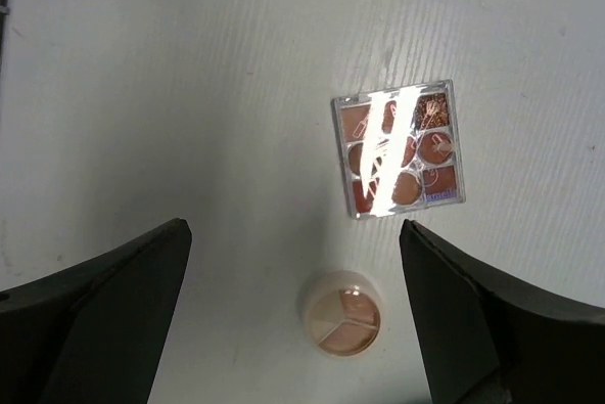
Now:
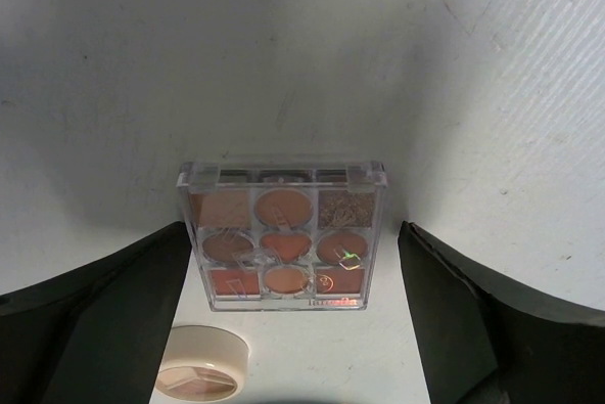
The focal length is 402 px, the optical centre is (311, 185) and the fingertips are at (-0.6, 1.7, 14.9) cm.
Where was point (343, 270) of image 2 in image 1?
[441, 167]
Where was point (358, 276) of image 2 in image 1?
[451, 173]
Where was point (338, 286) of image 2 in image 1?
[441, 182]
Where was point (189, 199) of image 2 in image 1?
[339, 116]
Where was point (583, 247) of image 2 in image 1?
[599, 135]
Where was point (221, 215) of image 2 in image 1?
[359, 126]
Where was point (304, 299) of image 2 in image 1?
[419, 205]
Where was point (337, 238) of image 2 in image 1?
[431, 138]
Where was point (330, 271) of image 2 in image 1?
[433, 169]
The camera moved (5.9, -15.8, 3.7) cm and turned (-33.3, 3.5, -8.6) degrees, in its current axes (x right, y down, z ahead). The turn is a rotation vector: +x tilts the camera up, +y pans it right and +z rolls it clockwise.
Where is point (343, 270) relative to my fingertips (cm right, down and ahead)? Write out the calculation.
Match in image 1: (441, 167)
Lens distortion: small
Without the rotation = (441, 167) rotated by (33.3, -3.5, 8.6) degrees = (460, -76)
Shift in y = -76 - 270 = -346 px
Pixels from centre = -76 - 185 = -261 px
Depth = (focal length * move down - pixels from centre * move ahead) / shift = (402 * (-15.8) - (-261) * 3.7) / (-346) = (-6351.6 - (-965.7)) / (-346) = -5385.9 / (-346) = 15.6 cm
Right of the camera = (x - centre x) * depth / focal length = (343 - 311) * 15.6 / 402 = 1.2 cm
Down from the camera = (y - centre y) * depth / focal length = (270 - 185) * 15.6 / 402 = 3.3 cm
Offset = (right, down, depth) - fingertips = (1.2, 3.3, 15.6) - (-0.6, 1.7, 14.9) = (1.8, 1.6, 0.7) cm
Between the fingers? maybe
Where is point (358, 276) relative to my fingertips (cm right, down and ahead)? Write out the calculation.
Match in image 1: (451, 173)
Lens distortion: small
Without the rotation = (451, 173) rotated by (33.3, -3.5, 8.6) degrees = (468, -66)
Shift in y = -66 - 276 = -342 px
Pixels from centre = -66 - 185 = -251 px
Depth = (focal length * move down - pixels from centre * move ahead) / shift = (402 * (-15.8) - (-251) * 3.7) / (-342) = (-6351.6 - (-928.7)) / (-342) = -5422.9 / (-342) = 15.9 cm
Right of the camera = (x - centre x) * depth / focal length = (358 - 311) * 15.9 / 402 = 1.9 cm
Down from the camera = (y - centre y) * depth / focal length = (276 - 185) * 15.9 / 402 = 3.6 cm
Offset = (right, down, depth) - fingertips = (1.9, 3.6, 15.9) - (-0.6, 1.7, 14.9) = (2.5, 1.9, 1.0) cm
Between the fingers? no
